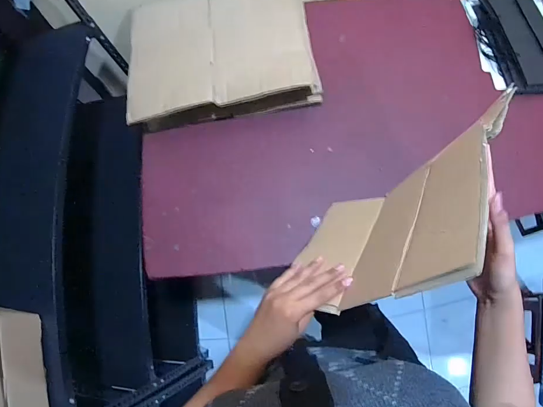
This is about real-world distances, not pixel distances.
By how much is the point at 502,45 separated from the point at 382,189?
1.698ft

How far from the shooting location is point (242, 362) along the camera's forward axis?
1.371 feet

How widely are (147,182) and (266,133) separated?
0.918 ft

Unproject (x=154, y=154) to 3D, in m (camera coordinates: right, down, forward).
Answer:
(-0.263, -0.105, 0.766)

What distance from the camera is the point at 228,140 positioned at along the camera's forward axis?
0.752 meters

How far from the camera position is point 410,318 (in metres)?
1.272

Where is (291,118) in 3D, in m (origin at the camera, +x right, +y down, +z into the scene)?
(0.042, -0.181, 0.752)

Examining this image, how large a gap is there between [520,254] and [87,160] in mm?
1764

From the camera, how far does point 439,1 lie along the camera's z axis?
78.5 centimetres

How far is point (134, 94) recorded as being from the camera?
2.292ft

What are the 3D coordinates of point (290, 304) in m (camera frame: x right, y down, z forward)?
(0.022, 0.121, 0.415)

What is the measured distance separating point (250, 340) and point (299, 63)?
53.7cm

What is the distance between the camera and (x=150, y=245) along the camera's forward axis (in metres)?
0.714

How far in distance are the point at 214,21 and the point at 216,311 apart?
1.111m

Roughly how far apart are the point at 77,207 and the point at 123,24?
1.706 feet

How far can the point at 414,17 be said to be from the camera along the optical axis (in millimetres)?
773

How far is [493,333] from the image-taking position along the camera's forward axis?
0.321 meters

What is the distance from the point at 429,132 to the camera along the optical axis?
2.311 ft
